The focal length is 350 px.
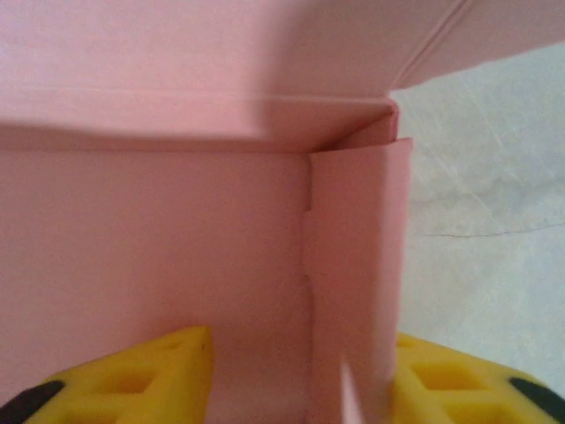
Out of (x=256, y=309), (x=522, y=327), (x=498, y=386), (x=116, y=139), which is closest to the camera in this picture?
(x=498, y=386)

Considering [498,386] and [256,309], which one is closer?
[498,386]

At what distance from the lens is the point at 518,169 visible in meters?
0.117

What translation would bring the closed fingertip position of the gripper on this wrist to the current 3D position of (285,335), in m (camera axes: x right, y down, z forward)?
(0.001, 0.002, 0.013)

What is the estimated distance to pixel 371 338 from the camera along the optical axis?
6.6 cm

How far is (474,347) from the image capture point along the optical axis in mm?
122

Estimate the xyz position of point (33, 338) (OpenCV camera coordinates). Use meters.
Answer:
(-0.066, 0.034, 0.093)

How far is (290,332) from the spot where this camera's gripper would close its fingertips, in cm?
1.4

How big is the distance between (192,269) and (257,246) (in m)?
0.019

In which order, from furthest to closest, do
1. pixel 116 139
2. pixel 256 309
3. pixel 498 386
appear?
pixel 256 309, pixel 116 139, pixel 498 386

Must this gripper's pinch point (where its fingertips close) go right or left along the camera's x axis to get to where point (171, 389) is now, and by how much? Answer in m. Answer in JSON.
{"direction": "left", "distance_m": 0.021}

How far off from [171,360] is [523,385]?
66 mm

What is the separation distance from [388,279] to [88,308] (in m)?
0.080

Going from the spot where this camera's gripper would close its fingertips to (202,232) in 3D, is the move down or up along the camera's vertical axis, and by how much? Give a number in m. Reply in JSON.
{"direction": "up", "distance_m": 0.030}

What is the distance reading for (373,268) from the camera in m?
0.064

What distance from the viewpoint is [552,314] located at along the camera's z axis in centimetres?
12.8

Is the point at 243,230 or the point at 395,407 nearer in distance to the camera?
the point at 395,407

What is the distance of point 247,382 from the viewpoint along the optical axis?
10.6 cm

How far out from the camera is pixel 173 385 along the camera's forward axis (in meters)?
0.064

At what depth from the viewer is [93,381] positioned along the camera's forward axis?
0.212ft

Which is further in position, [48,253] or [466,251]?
[466,251]

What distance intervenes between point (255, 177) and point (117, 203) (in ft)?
0.124

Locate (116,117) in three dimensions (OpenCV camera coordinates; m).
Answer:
(-0.033, -0.020, 0.071)

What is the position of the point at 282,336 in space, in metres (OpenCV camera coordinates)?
(0.001, 0.038, 0.106)

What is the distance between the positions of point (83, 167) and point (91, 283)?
3.1cm

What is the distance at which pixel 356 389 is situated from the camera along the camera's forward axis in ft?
0.241
